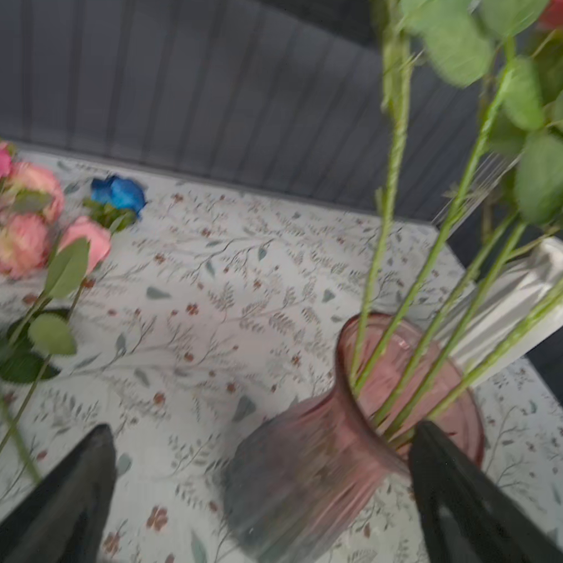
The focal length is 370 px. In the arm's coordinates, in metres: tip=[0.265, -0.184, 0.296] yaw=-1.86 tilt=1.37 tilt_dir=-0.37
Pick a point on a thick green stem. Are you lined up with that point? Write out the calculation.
Thick green stem: at (404, 380)
Where the gripper would land, going straight down: below the image
Gap right in the image ≈ 0.137 m
Gap up in the image ≈ 0.092 m
Image right, in the arm's axes = (cos(yaw), sin(yaw)) = (cos(-1.86), sin(-1.86)) = (-0.285, -0.958)
Image up, in the arm's axes = (-sin(yaw), cos(yaw)) = (0.958, -0.285)
Move = gap right × image right + gap up × image up = 0.137 × (-0.285, -0.958) + 0.092 × (0.958, -0.285) = (0.049, -0.157) m
New position = tip + move = (0.265, -0.184) + (0.049, -0.157) = (0.314, -0.341) m
Length of the move = √(0.049² + (-0.157)²) = 0.164 m
Lined up (within 0.02 m)? 0.164 ≥ 0.02, so no
